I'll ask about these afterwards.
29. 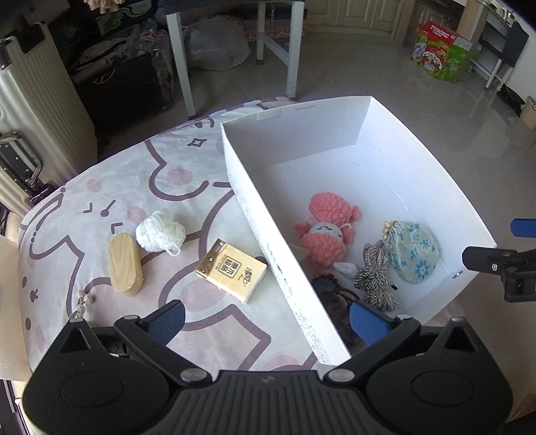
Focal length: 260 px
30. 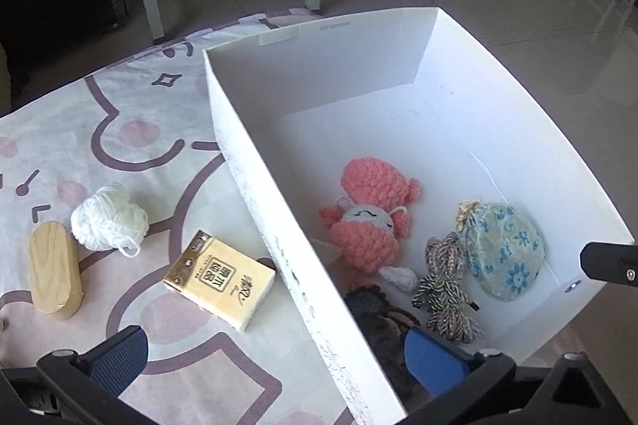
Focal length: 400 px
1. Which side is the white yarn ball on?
left
